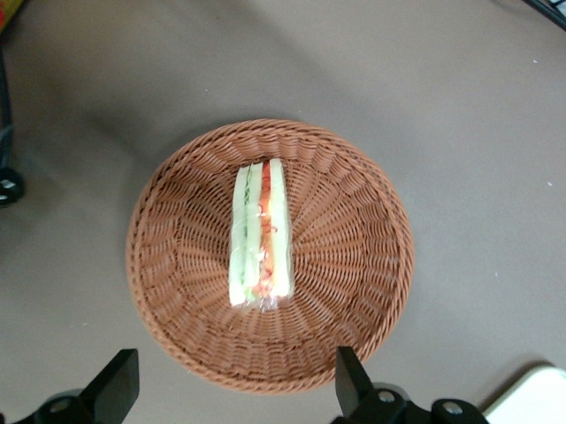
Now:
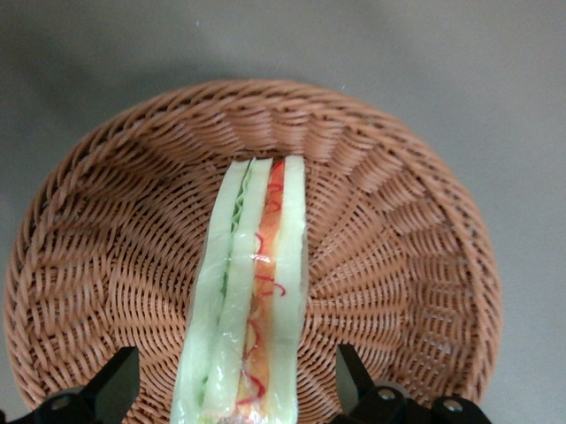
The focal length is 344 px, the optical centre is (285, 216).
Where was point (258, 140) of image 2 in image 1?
[252, 152]
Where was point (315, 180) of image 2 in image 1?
[291, 171]
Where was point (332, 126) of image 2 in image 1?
[291, 139]
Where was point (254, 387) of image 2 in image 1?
[267, 273]
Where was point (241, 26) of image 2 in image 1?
[232, 86]
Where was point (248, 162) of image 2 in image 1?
[249, 167]
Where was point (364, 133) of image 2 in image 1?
[309, 140]
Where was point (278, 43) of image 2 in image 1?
[255, 92]
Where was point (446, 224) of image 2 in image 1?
[368, 184]
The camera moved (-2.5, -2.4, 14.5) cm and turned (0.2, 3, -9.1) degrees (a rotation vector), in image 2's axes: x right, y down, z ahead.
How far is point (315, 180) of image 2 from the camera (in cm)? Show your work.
Match in image 1: (291, 171)
Lens distortion: small
Without the rotation = (291, 171) rotated by (-0.2, -3, 9.1) degrees = (280, 172)
Parallax in x = 280 - 315 = -35 px
Pixels from centre = 280 - 285 = -5 px
Depth = (focal length * move right - pixels from centre * move ahead) / parallax = (344 * (-2.5) - (-5) * 14.5) / (-35) = (-860 - (-72.5)) / (-35) = -787.5 / (-35) = 22.5 cm
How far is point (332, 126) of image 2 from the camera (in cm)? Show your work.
Match in image 1: (291, 139)
Lens distortion: small
Without the rotation = (291, 139) rotated by (-0.2, -3, 9.1) degrees = (285, 141)
Parallax in x = 285 - 332 = -47 px
Pixels from centre = 285 - 285 = 0 px
Depth = (focal length * move right - pixels from centre * move ahead) / parallax = (344 * (-2.5) - 0 * 14.5) / (-47) = (-860 - 0) / (-47) = -860 / (-47) = 18.3 cm
